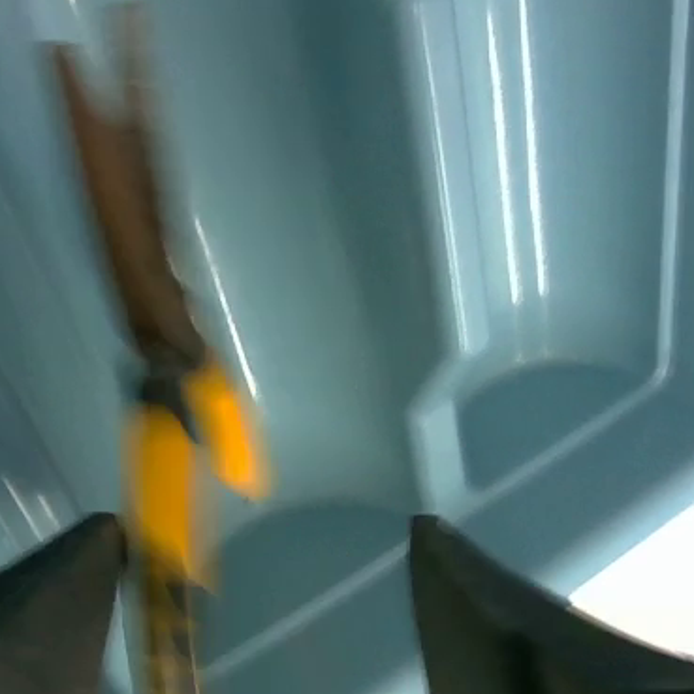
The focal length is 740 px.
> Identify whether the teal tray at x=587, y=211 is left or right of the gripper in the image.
right
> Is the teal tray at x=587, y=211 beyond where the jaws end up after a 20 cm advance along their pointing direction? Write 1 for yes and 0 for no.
0
